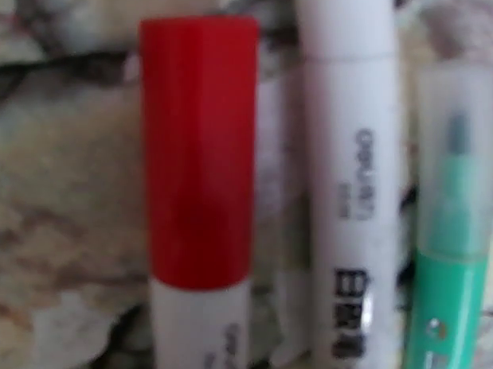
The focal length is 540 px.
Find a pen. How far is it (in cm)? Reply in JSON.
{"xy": [459, 95], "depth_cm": 8.5}
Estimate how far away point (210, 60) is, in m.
0.065
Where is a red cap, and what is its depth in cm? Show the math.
Position in the image: (200, 64)
Edges: (145, 153), (254, 153)
Apparent size = 254 − 145 = 109 px
True size ≈ 1.4 cm
Depth = focal length × true size ÷ apparent size = 540 × 1.4 ÷ 109 = 6.9 cm
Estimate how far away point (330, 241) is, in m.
0.080
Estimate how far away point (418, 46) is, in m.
0.089
